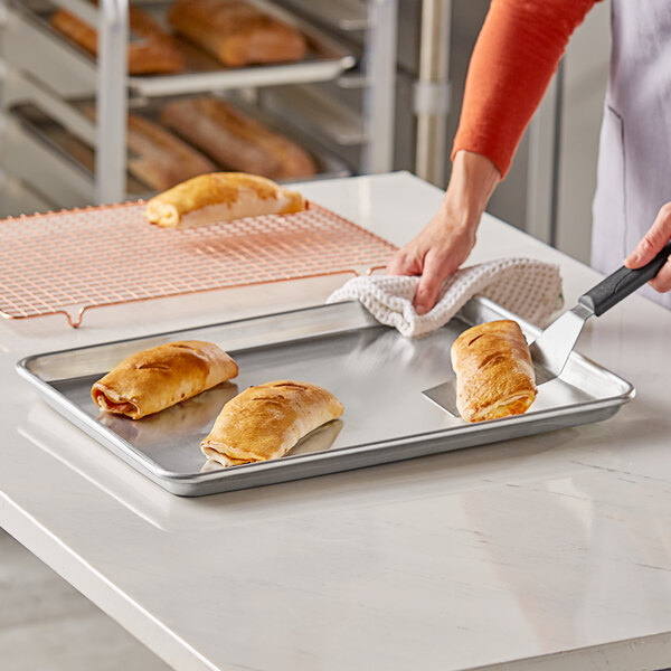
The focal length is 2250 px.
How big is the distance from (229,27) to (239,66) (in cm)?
8

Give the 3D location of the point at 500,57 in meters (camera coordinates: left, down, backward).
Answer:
(-0.17, -0.29, -2.39)

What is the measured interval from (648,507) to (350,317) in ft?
1.89

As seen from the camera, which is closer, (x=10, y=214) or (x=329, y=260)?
(x=329, y=260)

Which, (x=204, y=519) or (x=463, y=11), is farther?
(x=463, y=11)

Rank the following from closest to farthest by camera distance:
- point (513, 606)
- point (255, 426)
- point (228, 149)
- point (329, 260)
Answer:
1. point (513, 606)
2. point (255, 426)
3. point (329, 260)
4. point (228, 149)

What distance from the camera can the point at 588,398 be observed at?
1.83 meters

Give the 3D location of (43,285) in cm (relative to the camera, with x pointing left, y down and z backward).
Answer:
(29, -5, -223)

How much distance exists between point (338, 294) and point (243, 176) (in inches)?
20.9

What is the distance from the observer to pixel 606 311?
6.97 feet

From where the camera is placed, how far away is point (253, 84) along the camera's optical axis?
15.0 feet

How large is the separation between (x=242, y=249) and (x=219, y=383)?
619mm

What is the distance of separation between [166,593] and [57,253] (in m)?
1.05

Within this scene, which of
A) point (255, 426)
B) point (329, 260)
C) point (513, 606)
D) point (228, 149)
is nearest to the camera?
point (513, 606)

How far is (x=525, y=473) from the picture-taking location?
5.43 feet

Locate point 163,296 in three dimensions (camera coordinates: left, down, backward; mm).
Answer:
(163, -37, -2137)

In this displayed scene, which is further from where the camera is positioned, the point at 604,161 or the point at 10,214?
the point at 10,214

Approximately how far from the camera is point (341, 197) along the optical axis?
2.85 m

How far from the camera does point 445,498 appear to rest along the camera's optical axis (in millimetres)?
1589

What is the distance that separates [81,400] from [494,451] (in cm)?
33

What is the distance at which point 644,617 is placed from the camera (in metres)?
1.35

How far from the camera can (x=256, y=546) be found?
4.83 feet

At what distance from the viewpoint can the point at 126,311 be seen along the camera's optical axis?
2240 millimetres
